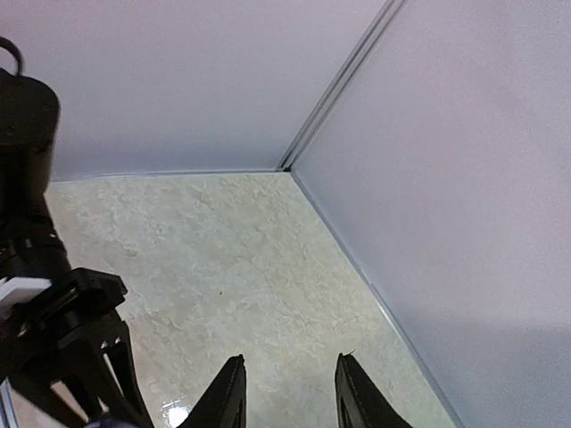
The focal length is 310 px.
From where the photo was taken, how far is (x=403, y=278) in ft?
2.118

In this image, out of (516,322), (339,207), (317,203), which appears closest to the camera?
(516,322)

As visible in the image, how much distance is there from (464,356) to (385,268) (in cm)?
27.9

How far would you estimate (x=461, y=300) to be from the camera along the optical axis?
54.3 centimetres

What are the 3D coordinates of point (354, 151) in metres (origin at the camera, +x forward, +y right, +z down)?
(0.718, 0.165, -0.149)

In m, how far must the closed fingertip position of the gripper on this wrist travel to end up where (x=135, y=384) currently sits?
0.129

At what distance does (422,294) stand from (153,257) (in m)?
0.549

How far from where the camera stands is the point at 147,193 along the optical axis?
552 millimetres

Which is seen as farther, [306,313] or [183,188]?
[183,188]

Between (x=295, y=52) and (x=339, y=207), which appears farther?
(x=339, y=207)

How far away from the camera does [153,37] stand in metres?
0.410

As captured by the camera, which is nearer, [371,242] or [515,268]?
[515,268]

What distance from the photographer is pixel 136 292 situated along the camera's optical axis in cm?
41.3

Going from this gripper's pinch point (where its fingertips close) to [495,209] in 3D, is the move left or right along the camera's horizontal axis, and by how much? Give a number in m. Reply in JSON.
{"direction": "right", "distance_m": 0.394}

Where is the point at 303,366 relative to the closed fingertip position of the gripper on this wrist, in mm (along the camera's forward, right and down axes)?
(373, 27, 205)

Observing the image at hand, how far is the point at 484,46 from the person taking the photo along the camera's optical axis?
17.66 inches

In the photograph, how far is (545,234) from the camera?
41.1 centimetres

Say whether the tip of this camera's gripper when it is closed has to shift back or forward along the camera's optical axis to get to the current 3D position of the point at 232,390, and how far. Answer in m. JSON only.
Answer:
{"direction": "back", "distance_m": 0.023}

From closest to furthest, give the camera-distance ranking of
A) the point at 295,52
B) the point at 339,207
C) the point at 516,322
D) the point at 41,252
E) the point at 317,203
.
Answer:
the point at 41,252, the point at 516,322, the point at 295,52, the point at 339,207, the point at 317,203

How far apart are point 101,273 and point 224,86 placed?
1.678ft

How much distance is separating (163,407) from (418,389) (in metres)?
0.507

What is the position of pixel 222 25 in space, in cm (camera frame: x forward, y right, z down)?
(45.8, -11.3, -32.9)

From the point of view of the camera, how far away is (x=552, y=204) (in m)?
0.398

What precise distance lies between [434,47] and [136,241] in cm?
69.6

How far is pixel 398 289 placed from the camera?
656 millimetres

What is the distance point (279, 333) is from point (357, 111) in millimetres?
527

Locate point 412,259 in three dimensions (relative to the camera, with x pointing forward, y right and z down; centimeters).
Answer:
(62.8, 27.7, 10.4)
